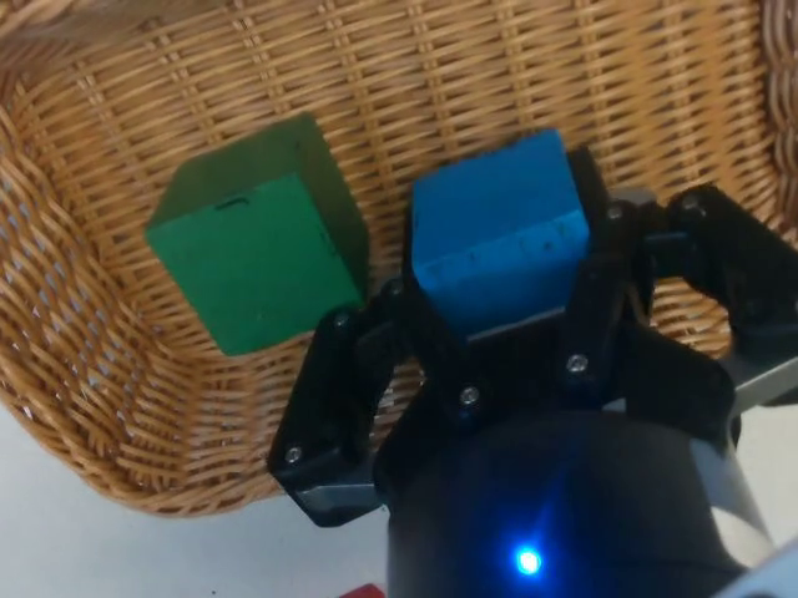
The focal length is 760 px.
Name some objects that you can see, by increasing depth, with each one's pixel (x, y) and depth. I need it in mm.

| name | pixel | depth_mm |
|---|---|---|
| green cube | [263, 234] | 215 |
| wicker basket | [105, 361] | 283 |

